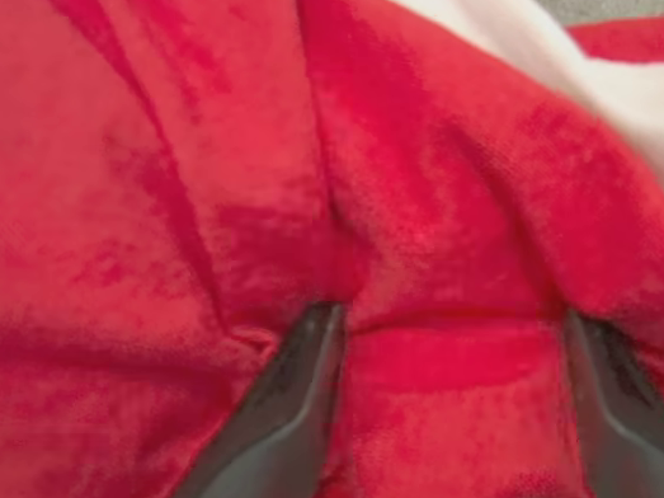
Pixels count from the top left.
Operator: If I'm looking through this camera, how far away is pixel (298, 390)?
Robot: Approximately 8.5 cm
Operator: How far away from the viewer does pixel (229, 492) sit?
Robot: Approximately 7.1 cm
Operator: Depth-wise, which is further back, pixel (497, 318) or pixel (207, 479)?
Robot: Pixel (497, 318)
Operator: How much distance lies between pixel (229, 492) and pixel (207, 479), point to point?
Robot: Approximately 0.3 cm
Operator: depth of pixel (601, 332)
Robot: Approximately 9.0 cm
Operator: For the log: distance between pixel (601, 332) and pixel (497, 318)?
Robot: Approximately 1.7 cm
